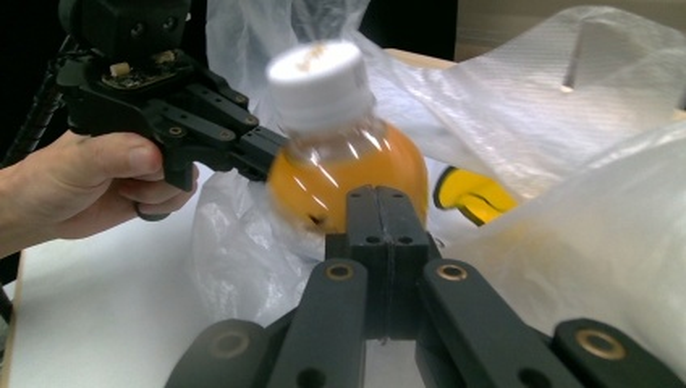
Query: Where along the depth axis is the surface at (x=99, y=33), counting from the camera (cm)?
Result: ~17.0 centimeters
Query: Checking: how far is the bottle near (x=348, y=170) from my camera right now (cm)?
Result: ~9.8 centimeters
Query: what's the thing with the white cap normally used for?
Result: it's normally used for holding a drink.
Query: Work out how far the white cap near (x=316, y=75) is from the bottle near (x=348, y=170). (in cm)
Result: ~2.9 centimeters
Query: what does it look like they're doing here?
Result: they seem to be using grippers to move a bottle into or out of a plastic bag.
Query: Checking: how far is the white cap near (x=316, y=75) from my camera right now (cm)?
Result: ~10.0 centimeters
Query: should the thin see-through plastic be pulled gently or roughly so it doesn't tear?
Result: gently
